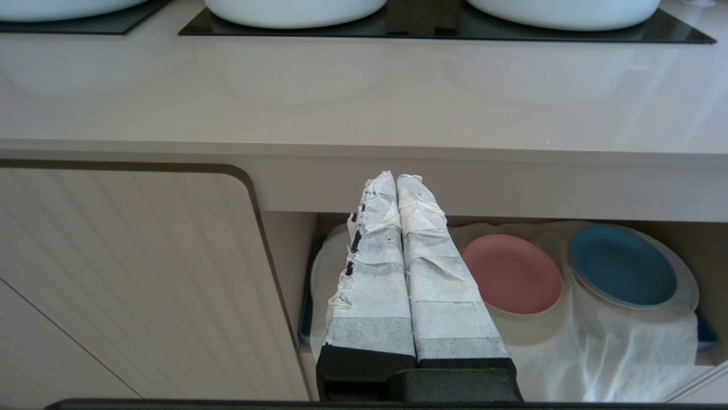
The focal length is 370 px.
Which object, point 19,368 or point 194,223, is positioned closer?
point 194,223

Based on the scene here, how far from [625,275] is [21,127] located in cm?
97.9

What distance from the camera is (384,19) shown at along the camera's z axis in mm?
605

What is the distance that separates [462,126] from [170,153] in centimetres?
30.3

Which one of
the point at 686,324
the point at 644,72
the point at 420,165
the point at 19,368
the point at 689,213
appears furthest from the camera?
the point at 19,368

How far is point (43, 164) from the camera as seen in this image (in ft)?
1.267

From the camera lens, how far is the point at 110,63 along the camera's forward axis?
487 millimetres

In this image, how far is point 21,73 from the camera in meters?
0.466

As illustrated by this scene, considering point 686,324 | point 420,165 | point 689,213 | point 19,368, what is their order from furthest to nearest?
point 19,368
point 686,324
point 689,213
point 420,165

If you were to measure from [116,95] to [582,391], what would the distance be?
0.899 meters

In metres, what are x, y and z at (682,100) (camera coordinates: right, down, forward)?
(0.365, -0.127, 0.424)

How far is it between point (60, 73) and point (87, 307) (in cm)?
35.5

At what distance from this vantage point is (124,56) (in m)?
0.505

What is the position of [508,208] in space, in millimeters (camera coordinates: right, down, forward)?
(162, -2, 421)

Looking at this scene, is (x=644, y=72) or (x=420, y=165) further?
(x=644, y=72)

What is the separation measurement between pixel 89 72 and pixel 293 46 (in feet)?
0.869

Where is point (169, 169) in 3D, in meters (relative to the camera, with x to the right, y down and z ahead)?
(-0.208, -0.042, 0.382)

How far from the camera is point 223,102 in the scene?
410 millimetres

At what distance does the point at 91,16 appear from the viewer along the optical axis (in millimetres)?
599

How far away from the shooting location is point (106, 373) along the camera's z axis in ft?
2.528

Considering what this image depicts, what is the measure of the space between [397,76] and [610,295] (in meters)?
0.586

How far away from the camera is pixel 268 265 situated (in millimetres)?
485

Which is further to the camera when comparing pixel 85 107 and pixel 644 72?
pixel 644 72
